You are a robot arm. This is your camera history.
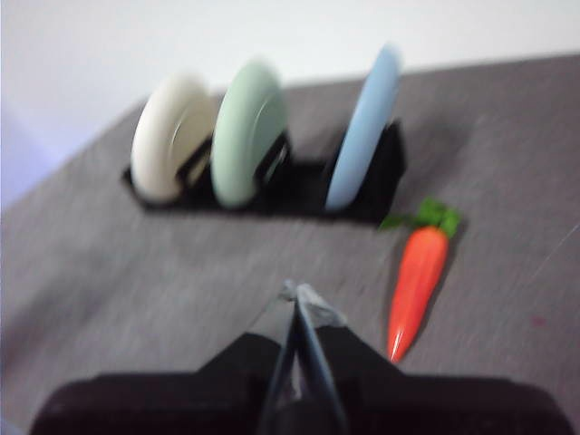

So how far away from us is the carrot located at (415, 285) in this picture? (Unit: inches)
~15.1 inches
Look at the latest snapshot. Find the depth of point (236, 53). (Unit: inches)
~35.1 inches
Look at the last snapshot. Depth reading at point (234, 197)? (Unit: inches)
~19.8 inches
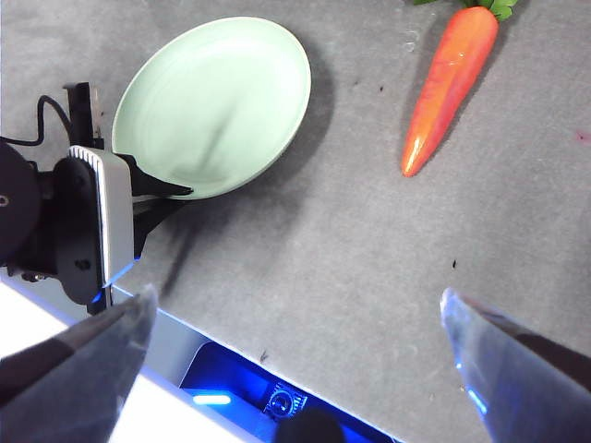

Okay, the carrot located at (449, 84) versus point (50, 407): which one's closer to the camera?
point (50, 407)
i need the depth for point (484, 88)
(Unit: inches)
~13.4 inches
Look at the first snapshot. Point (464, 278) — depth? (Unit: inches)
~16.0 inches
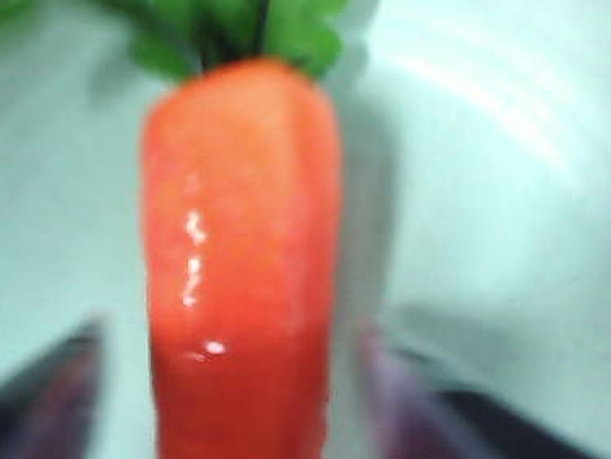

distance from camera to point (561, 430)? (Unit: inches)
~5.7 inches
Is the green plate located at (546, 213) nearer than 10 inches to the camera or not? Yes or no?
yes
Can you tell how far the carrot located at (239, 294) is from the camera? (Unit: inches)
~4.7 inches
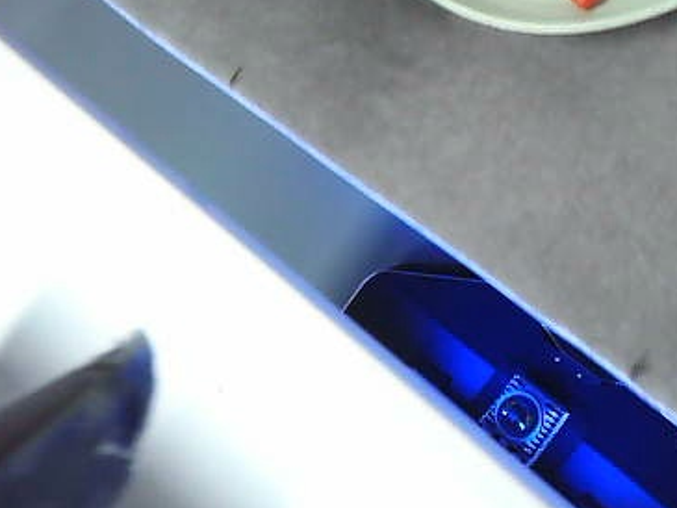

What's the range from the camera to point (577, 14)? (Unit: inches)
~12.0 inches
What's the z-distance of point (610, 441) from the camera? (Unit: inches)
~33.6 inches
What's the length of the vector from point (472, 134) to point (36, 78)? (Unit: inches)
~9.4 inches
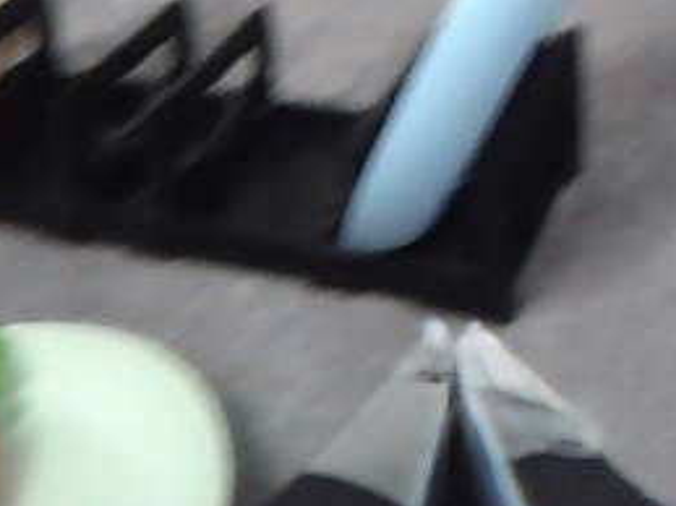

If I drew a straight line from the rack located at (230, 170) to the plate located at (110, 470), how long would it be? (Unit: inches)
~7.2 inches
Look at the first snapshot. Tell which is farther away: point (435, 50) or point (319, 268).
point (435, 50)
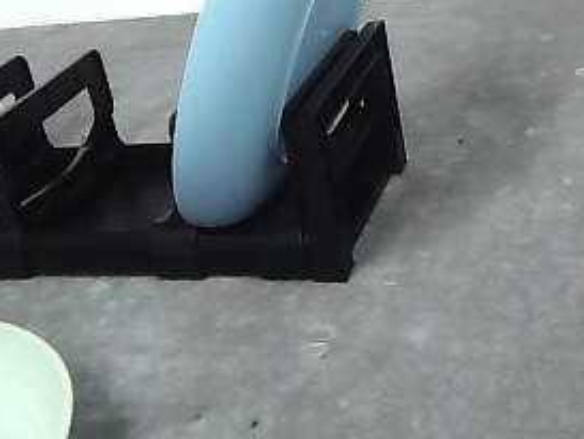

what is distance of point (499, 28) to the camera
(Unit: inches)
~26.3 inches
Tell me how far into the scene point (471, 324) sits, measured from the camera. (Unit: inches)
~14.6 inches
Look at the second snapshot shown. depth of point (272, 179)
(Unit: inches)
~14.7 inches
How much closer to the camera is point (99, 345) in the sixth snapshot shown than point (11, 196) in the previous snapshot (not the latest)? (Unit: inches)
6.2 inches
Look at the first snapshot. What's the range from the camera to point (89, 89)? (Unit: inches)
~43.7 inches
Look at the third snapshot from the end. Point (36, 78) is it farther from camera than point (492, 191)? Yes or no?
yes
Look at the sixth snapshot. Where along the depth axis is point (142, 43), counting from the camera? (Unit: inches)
~31.9 inches
